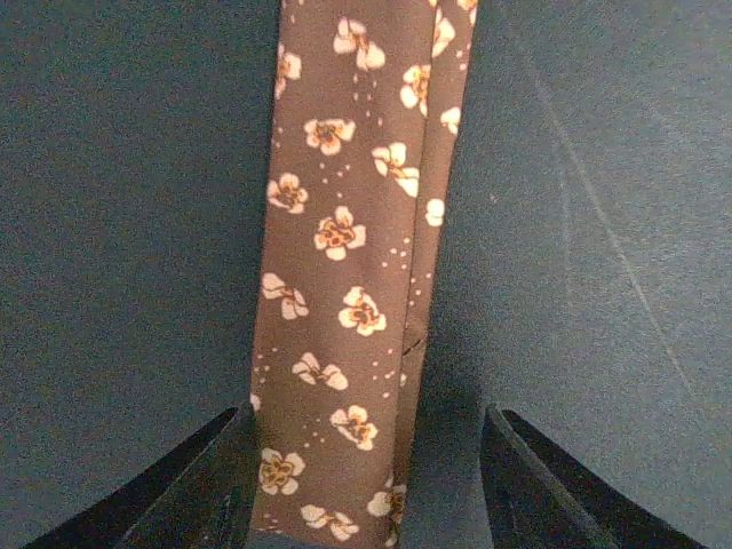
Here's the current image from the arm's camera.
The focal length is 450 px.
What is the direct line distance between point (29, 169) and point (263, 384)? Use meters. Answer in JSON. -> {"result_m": 0.082}
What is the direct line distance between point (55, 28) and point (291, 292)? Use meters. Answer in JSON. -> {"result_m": 0.087}
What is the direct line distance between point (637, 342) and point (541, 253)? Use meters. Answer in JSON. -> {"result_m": 0.028}
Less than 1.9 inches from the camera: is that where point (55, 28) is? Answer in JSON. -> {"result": false}
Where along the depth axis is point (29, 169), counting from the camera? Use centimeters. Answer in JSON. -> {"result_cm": 11.2}
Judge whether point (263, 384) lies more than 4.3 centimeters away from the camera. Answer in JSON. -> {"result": true}
